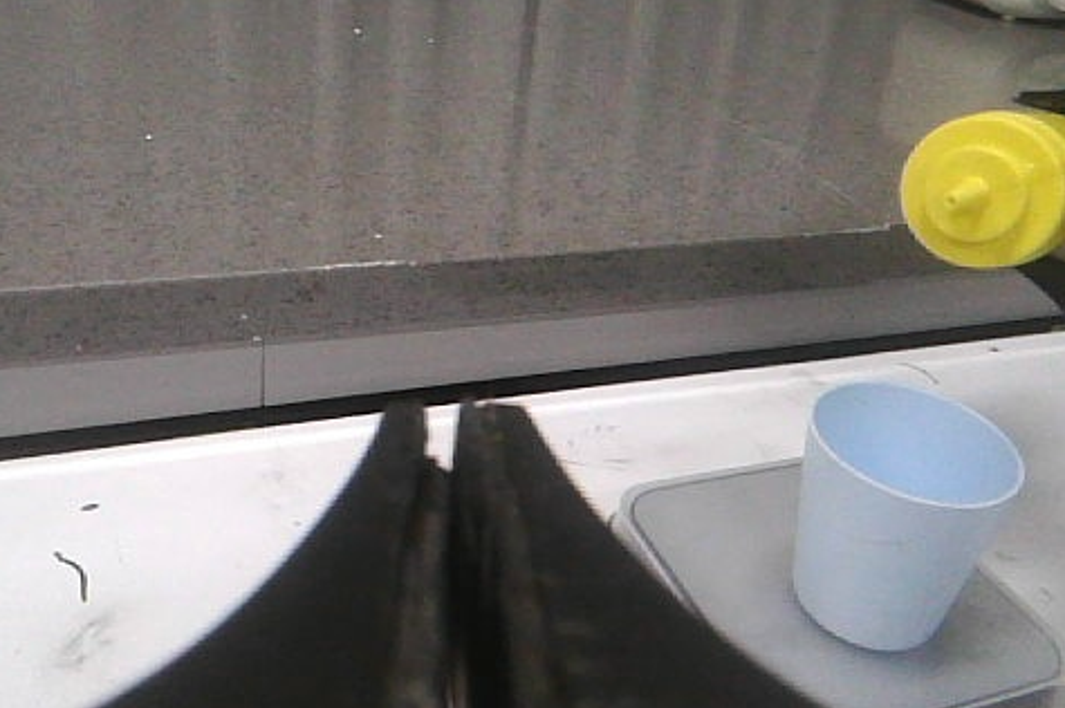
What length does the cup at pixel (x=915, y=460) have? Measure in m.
0.102 m
